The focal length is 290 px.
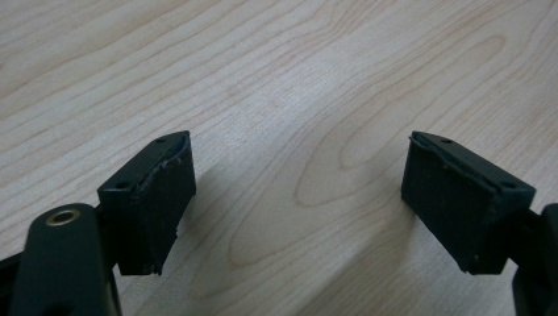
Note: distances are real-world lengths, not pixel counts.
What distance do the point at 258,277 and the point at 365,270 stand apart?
34mm

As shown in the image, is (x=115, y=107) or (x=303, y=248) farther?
(x=115, y=107)

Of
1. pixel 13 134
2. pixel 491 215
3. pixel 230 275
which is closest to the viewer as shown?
pixel 491 215

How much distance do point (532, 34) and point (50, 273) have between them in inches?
7.68

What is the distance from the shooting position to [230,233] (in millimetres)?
97

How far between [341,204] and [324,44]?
0.075 meters

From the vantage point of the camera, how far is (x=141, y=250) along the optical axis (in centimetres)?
6.4

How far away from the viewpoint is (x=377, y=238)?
9.6 cm

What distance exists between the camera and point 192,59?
128 millimetres

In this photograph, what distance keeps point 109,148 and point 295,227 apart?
7.7cm

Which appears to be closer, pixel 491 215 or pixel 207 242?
pixel 491 215

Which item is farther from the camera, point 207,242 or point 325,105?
point 325,105

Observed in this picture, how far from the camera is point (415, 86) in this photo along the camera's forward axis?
0.121 meters

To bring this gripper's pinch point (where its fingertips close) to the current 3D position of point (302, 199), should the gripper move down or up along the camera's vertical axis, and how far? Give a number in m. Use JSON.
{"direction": "down", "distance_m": 0.019}

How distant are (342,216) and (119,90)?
105 millimetres

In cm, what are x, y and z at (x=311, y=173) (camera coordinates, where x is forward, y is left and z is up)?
(10.6, -1.2, -0.5)

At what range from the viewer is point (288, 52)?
12.9 cm

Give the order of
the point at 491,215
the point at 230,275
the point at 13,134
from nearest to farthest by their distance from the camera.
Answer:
the point at 491,215 < the point at 230,275 < the point at 13,134

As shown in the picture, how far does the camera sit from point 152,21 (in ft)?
0.452

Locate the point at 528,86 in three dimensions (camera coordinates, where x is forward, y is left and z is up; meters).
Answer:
(0.121, -0.107, 0.031)

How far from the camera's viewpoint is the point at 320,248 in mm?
95

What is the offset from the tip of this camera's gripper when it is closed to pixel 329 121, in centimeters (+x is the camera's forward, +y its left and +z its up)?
(0.7, -1.5, 1.0)

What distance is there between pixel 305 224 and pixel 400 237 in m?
0.032

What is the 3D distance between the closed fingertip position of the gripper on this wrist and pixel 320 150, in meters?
0.011

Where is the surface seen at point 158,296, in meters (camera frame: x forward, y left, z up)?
(0.089, 0.038, -0.044)

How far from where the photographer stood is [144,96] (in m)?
0.120

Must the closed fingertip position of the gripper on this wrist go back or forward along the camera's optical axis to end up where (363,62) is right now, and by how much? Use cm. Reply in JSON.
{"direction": "forward", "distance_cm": 1.9}
